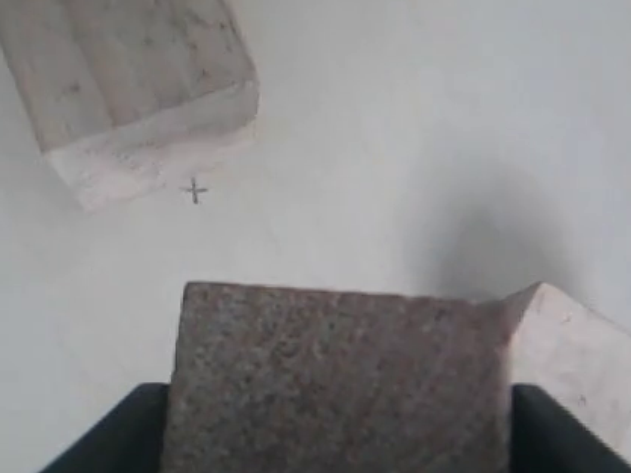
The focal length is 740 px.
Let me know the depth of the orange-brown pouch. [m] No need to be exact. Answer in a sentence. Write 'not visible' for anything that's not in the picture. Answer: not visible
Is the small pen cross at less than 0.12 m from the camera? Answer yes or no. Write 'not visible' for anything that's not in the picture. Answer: no
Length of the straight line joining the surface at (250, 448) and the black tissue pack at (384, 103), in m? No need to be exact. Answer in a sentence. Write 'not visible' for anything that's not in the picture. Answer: not visible
